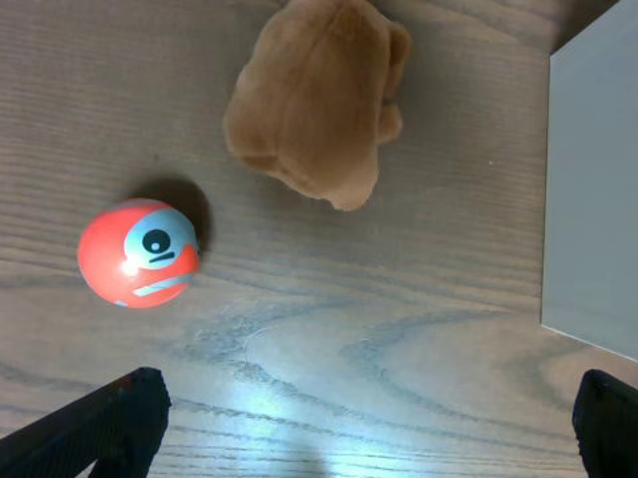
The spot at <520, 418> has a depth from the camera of 28.0 cm.
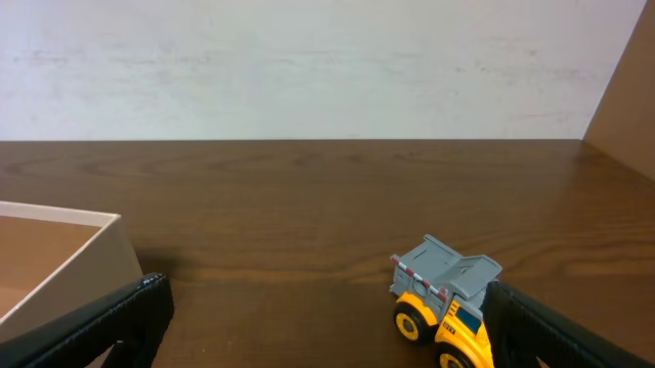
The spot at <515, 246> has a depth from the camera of 36.9 cm.
